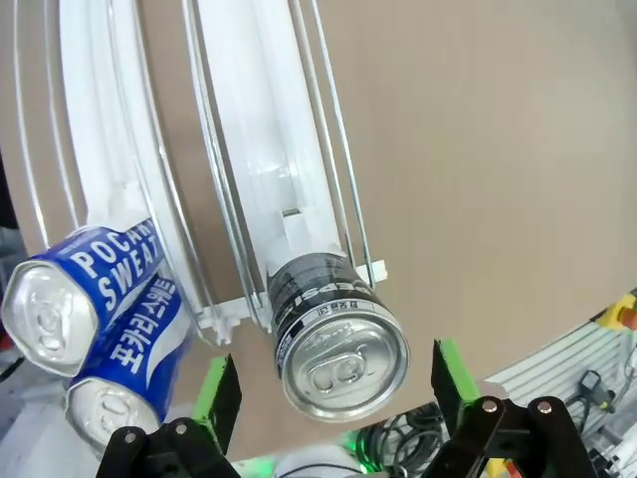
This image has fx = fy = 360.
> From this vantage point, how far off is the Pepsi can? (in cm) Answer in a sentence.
The depth is 13.6 cm.
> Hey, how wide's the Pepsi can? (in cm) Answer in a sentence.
I'd estimate 5.0 cm.
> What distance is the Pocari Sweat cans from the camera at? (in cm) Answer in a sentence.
That's 12.6 cm.
